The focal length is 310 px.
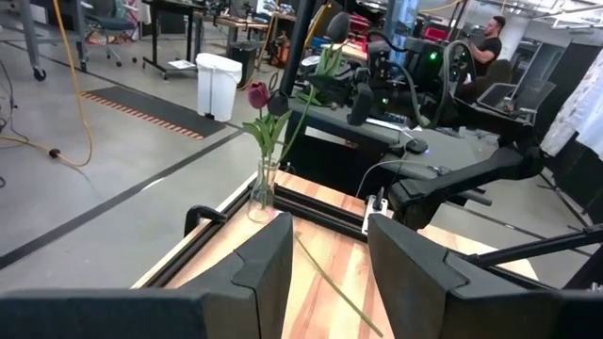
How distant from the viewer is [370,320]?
0.523 meters

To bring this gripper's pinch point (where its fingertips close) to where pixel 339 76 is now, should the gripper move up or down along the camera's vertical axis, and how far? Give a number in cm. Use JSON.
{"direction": "up", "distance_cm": 18.4}

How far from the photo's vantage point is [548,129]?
4268 millimetres

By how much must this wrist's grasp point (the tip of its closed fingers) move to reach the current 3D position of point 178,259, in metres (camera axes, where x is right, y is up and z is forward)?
(-0.231, -0.134, 0.424)

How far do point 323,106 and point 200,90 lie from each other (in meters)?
2.438

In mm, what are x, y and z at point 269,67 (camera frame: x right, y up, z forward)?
(-624, 1915, 5554)

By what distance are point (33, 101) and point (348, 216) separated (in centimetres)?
324.1

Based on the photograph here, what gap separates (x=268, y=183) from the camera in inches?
26.21

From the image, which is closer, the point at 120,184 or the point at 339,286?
the point at 339,286

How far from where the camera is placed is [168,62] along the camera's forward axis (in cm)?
423.9

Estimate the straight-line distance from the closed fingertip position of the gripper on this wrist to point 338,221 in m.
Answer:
0.627

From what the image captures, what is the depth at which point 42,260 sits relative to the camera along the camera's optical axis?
4.566 ft

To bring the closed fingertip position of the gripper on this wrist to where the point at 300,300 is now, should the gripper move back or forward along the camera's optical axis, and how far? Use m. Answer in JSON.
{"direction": "forward", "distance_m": 0.417}

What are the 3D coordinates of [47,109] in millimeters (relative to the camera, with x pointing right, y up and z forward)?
(-2207, 539, 2595)

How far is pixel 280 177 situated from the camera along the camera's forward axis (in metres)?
0.850

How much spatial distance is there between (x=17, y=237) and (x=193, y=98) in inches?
96.40

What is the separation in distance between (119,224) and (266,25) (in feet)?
14.055

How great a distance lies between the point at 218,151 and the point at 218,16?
281.2cm

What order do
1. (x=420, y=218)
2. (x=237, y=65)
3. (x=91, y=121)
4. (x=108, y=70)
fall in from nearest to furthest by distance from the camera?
(x=420, y=218), (x=91, y=121), (x=237, y=65), (x=108, y=70)

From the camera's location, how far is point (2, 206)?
1.607 m

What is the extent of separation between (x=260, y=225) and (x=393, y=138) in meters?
0.523

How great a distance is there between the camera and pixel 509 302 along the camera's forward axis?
0.043 metres

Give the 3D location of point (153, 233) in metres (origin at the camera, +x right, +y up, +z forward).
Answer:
(-0.841, -0.338, 1.690)

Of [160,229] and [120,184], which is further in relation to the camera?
[120,184]

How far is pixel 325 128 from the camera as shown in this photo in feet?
3.303

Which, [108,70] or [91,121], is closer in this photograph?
[91,121]

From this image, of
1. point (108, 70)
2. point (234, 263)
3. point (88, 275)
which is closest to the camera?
point (234, 263)
